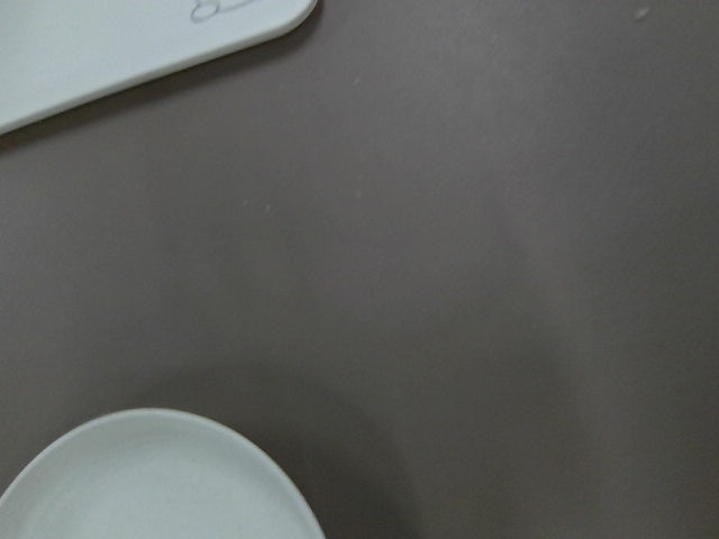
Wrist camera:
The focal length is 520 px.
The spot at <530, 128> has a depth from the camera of 27.4 centimeters.
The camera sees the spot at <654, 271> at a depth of 24.7 centimeters.
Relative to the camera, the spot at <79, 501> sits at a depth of 27.4 centimeters.
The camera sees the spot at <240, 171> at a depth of 30.3 centimeters.
